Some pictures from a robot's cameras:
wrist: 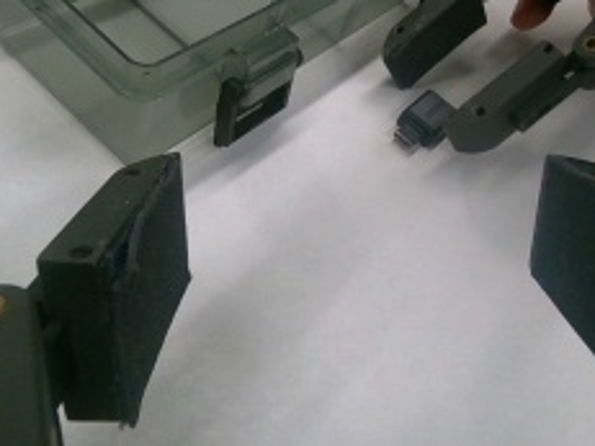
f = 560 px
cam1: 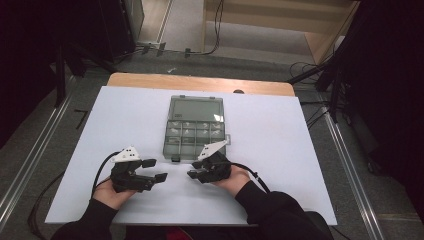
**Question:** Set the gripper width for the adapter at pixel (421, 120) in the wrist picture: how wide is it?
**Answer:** about 1.7cm

